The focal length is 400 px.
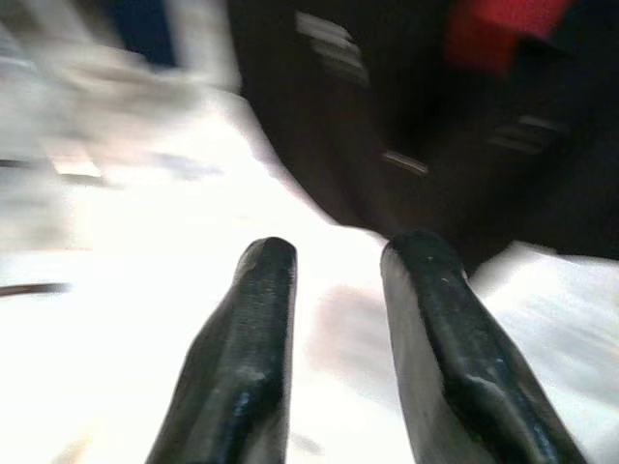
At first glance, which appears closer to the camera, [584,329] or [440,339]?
[440,339]

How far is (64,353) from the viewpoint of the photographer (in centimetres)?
83.3

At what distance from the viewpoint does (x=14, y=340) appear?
84.9cm

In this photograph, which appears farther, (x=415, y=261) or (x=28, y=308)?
(x=28, y=308)

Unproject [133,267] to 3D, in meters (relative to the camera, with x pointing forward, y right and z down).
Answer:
(0.912, -0.424, 0.086)

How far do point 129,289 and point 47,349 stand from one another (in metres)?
0.20

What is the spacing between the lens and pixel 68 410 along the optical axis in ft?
2.59

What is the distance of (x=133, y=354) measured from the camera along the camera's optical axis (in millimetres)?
824

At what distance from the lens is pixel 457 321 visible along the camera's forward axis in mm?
63

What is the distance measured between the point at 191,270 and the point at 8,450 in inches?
19.17

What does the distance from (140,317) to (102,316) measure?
0.294ft

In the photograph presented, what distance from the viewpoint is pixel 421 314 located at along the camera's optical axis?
6.6cm

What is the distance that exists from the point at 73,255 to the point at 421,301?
1054 millimetres

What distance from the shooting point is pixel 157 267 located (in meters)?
0.91

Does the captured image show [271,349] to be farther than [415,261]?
No

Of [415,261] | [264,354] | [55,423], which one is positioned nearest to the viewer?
[264,354]

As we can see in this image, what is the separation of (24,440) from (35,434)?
0.02m

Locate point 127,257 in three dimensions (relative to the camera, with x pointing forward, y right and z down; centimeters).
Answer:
(92.5, -44.6, 6.4)

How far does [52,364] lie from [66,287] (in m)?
0.17

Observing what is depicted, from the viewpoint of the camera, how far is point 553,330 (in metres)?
0.83

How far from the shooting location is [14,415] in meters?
0.79

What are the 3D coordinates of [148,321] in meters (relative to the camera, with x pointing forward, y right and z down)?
(0.852, -0.365, 0.199)

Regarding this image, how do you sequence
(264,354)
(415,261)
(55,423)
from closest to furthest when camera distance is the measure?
(264,354) < (415,261) < (55,423)
